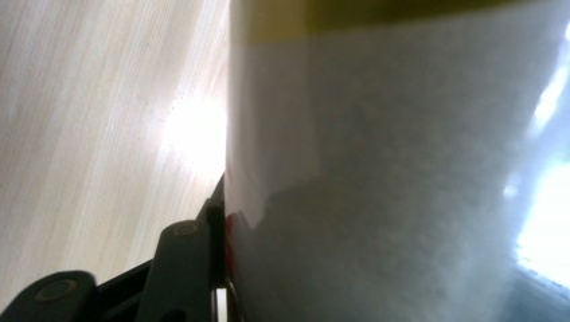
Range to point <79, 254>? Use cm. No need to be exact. 18 cm
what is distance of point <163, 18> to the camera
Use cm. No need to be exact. 20 cm
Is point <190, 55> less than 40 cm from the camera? Yep
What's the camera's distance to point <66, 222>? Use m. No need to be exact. 0.17 m
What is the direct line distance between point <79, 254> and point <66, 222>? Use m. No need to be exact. 0.03 m
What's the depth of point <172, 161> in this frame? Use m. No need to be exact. 0.25 m
